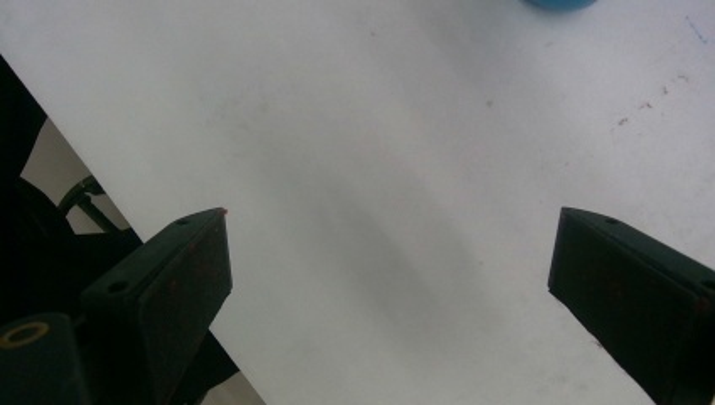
How far into the scene is the surface at (194, 184), counting from the camera (inches)?
10.7 inches.

What distance is the surface at (363, 36) from the camera at (inches)?
9.7 inches.

The surface at (634, 157) from the surface at (194, 184), distance (inches)?
11.8 inches.

